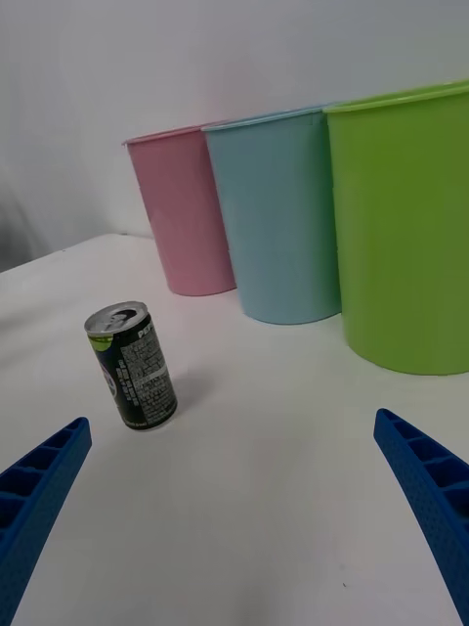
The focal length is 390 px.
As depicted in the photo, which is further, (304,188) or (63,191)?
(63,191)

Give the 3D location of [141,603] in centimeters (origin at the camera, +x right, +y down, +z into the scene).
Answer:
(-5.1, 16.4, 21.6)

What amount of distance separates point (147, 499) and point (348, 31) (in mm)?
499

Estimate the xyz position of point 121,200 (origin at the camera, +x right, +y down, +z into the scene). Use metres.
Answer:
(-0.260, -0.277, 0.915)

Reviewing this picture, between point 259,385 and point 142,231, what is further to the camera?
point 142,231

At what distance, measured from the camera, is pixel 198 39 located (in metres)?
0.554

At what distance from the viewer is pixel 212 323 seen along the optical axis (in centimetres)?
49.3

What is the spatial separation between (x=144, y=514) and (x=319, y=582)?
12.3 cm

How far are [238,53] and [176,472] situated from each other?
0.531m

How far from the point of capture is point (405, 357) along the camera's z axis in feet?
1.104

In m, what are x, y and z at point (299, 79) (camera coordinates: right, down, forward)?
(0.086, -0.294, 0.474)

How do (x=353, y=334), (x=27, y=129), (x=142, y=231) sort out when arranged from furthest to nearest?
(x=27, y=129) → (x=142, y=231) → (x=353, y=334)

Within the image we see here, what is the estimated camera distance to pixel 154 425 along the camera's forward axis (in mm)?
339

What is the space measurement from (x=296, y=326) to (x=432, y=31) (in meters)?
0.319

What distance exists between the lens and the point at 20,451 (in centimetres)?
34.7

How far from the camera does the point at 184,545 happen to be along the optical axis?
24.2 centimetres

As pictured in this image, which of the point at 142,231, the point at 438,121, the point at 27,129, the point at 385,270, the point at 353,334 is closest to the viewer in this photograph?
the point at 438,121

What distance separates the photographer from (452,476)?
0.110 m

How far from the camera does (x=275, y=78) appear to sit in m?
0.498

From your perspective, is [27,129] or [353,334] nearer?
[353,334]

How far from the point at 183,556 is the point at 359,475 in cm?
12.7

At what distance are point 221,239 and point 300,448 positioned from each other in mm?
320

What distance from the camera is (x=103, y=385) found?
1.355 feet
